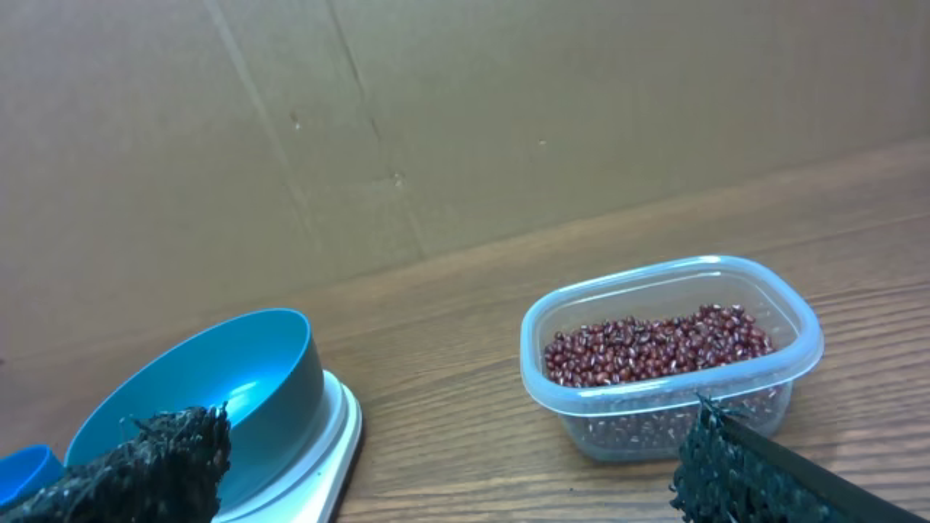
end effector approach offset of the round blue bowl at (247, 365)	0.258 meters
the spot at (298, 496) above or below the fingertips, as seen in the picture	below
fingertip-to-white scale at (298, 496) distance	0.274 meters
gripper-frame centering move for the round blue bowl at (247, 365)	0.186 meters to the left and 0.180 meters down
